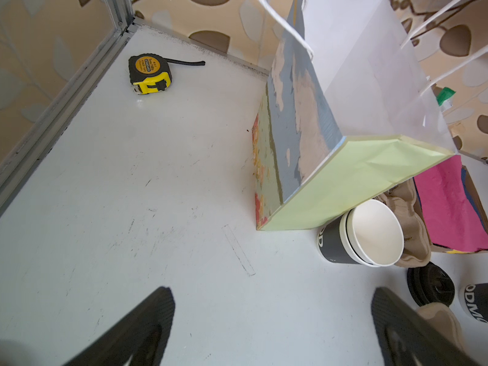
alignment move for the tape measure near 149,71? It needs 23.0 cm to the left and 8.9 cm up.
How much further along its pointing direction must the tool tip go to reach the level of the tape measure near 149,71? 36.2 cm.
